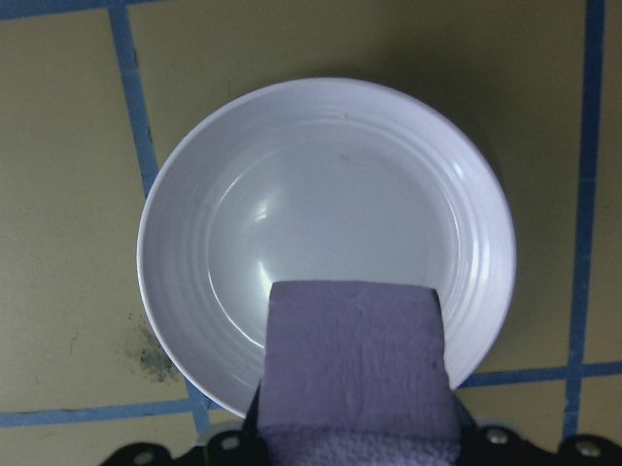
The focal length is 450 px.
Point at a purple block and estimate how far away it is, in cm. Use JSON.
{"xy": [355, 364], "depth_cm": 12.6}
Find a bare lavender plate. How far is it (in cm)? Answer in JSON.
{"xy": [321, 208], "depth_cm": 24.9}
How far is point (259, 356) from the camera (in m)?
0.271
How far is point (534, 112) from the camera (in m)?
0.238
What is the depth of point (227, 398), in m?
0.258
